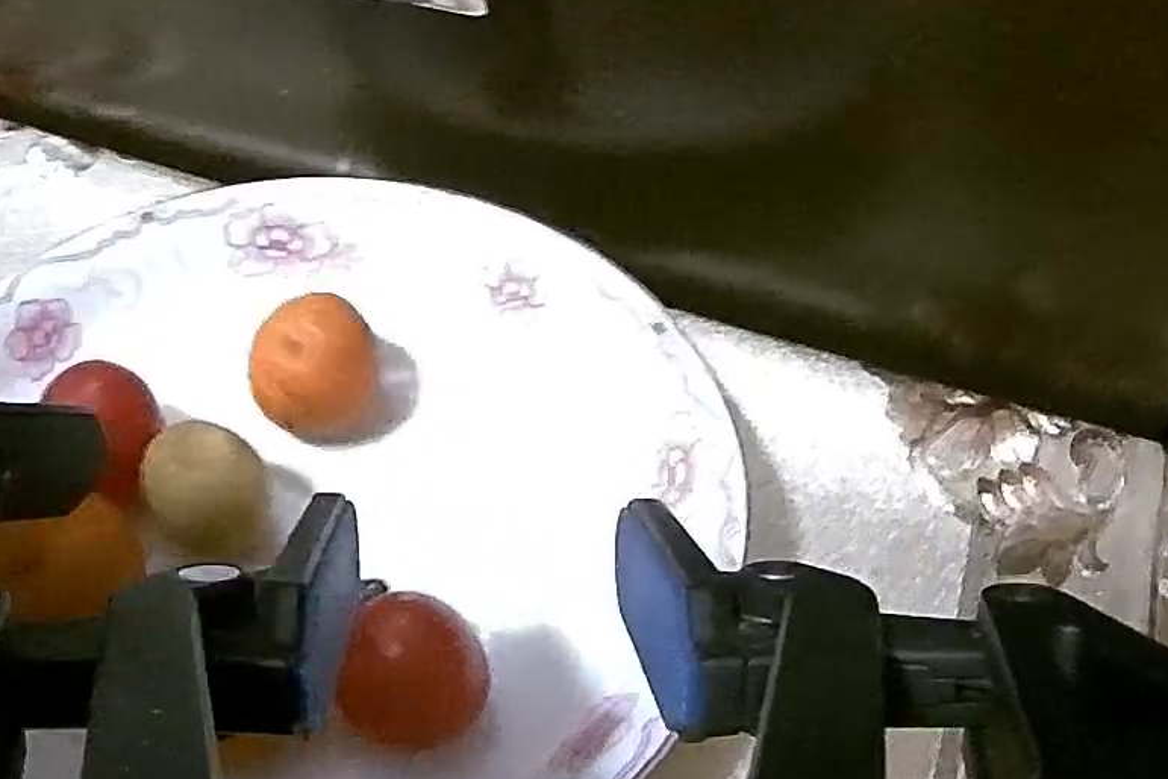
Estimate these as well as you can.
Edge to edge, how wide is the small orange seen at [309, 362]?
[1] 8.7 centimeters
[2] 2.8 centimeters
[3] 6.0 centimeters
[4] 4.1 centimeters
2

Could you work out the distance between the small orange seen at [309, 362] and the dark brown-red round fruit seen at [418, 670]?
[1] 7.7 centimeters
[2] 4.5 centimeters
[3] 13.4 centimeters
1

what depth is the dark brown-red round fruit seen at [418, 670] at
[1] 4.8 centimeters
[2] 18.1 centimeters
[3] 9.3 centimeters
2

